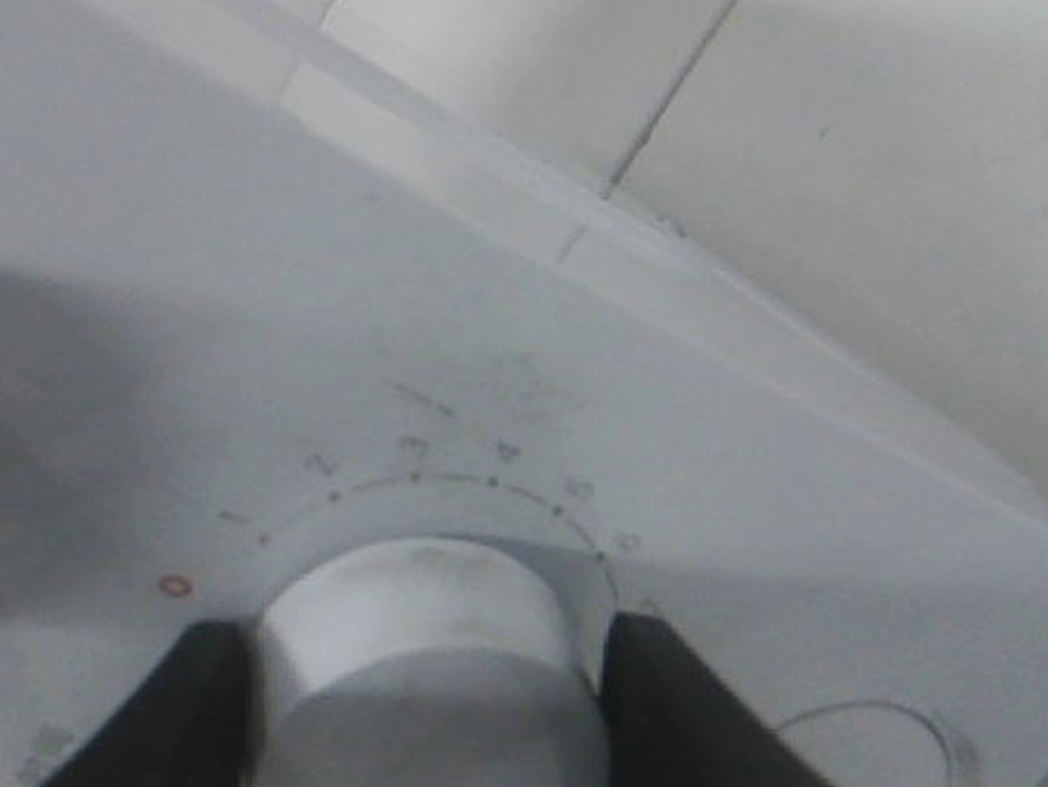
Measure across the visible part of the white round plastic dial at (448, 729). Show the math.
True size ≈ 3.3 cm
Opposite edges: (253, 729), (604, 729)
Size in pixels = 604 - 253 = 351 px
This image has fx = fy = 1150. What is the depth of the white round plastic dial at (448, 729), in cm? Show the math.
Distance from the camera = focal length * true size / size in pixels = 1150 * 3.3 / 351 = 10.8 cm
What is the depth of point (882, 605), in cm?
13.1
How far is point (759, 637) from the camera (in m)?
0.130
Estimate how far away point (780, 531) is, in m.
0.124
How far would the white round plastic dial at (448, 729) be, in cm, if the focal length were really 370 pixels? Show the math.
Distance from the camera = focal length * true size / size in pixels = 370 * 3.3 / 351 = 3.5 cm
